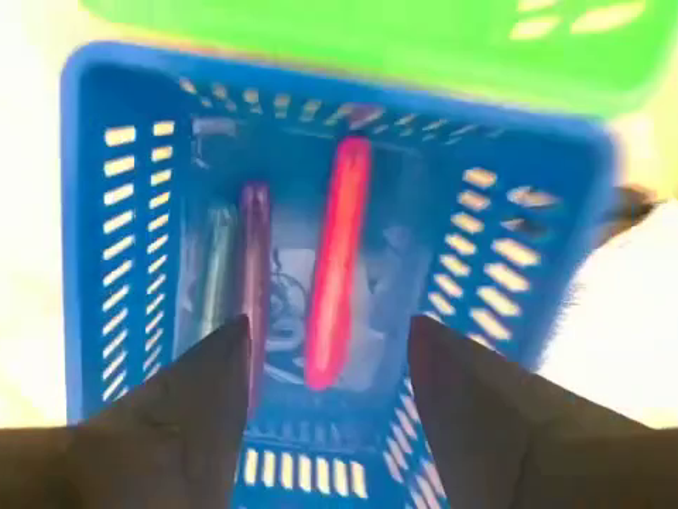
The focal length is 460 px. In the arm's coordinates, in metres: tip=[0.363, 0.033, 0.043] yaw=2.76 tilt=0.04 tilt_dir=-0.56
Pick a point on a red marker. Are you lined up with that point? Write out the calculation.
Red marker: at (332, 262)
Spot straight below the gripper: (326, 265)
Offset right in the picture ~ 0.002 m
Offset up in the picture ~ 0.001 m
Picture right, in the arm's axes = (cos(yaw), sin(yaw)) = (cos(2.76), sin(2.76)) = (-0.928, 0.372)
Picture up, in the arm's axes = (-sin(yaw), cos(yaw)) = (-0.372, -0.928)
Move = offset right * picture right + offset up * picture up = 0.002 * (-0.928, 0.372) + 0.001 * (-0.372, -0.928) = (-0.002, 0.000) m
Goal = tip + move = (0.363, 0.033) + (-0.002, 0.000) = (0.361, 0.033) m
Length of the move = sqrt((-0.002)**2 + 0.000**2) = 0.002 m
Lined up (within 0.02 m)? 0.002 < 0.02, so yes
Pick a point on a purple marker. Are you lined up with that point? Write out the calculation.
Purple marker: at (252, 269)
Spot straight below the gripper: (326, 265)
Offset right in the picture ~ -0.025 m
Offset up in the picture ~ -0.004 m
Picture right, in the arm's axes = (cos(yaw), sin(yaw)) = (cos(2.76), sin(2.76)) = (-0.928, 0.372)
Picture up, in the arm's axes = (-sin(yaw), cos(yaw)) = (-0.372, -0.928)
Move = offset right * picture right + offset up * picture up = -0.025 * (-0.928, 0.372) + (-0.004) * (-0.372, -0.928) = (0.025, -0.006) m
Goal = tip + move = (0.363, 0.033) + (0.025, -0.006) = (0.388, 0.027) m
Length of the move = sqrt(0.025**2 + (-0.006)**2) = 0.026 m
Lined up (within 0.02 m)? 0.026 >= 0.02, so no
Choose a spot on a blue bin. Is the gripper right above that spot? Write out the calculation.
Blue bin: at (109, 242)
Spot straight below the gripper: (326, 265)
Offset right in the picture ~ -0.055 m
Offset up in the picture ~ 0.019 m
Picture right, in the arm's axes = (cos(yaw), sin(yaw)) = (cos(2.76), sin(2.76)) = (-0.928, 0.372)
Picture up, in the arm's axes = (-sin(yaw), cos(yaw)) = (-0.372, -0.928)
Move = offset right * picture right + offset up * picture up = -0.055 * (-0.928, 0.372) + 0.019 * (-0.372, -0.928) = (0.044, -0.038) m
Goal = tip + move = (0.363, 0.033) + (0.044, -0.038) = (0.407, -0.005) m
Length of the move = sqrt(0.044**2 + (-0.038)**2) = 0.058 m
Lined up (within 0.02 m)? 0.058 >= 0.02, so no
